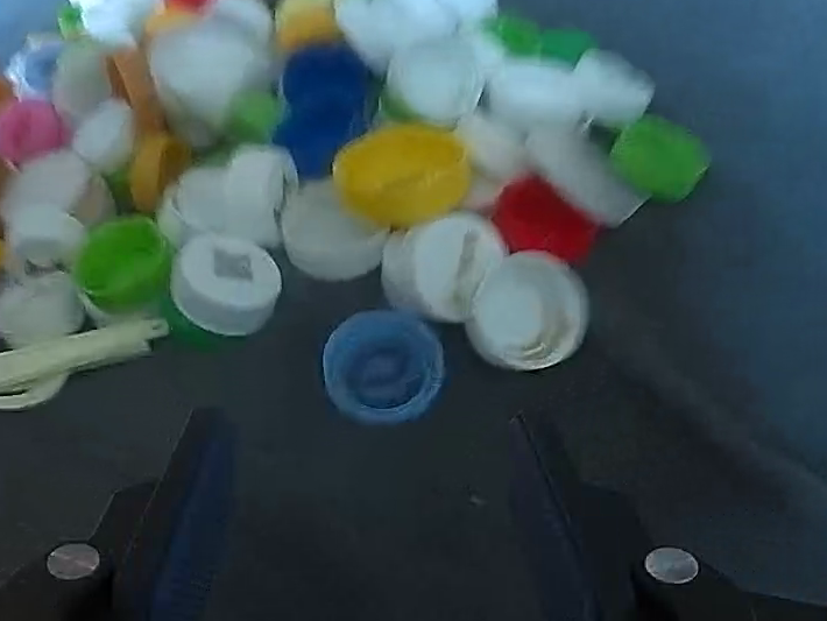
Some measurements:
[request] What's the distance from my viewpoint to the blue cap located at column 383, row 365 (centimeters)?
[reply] About 18.2 cm.
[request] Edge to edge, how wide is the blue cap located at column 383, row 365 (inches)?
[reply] About 1.2 in.
